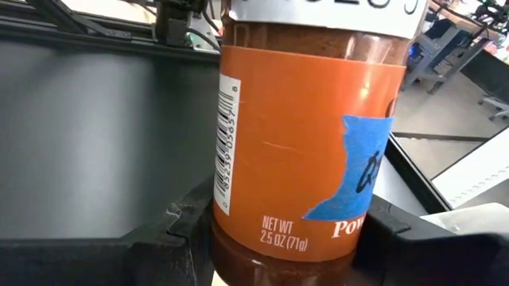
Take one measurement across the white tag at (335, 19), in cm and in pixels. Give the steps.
Actual span ≈ 4.0 cm
Edge pixels: (234, 19), (420, 19)
Apparent span = 420 - 234 = 186 px
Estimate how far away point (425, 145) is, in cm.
230.3
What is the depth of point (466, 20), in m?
2.447
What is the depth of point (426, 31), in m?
2.864
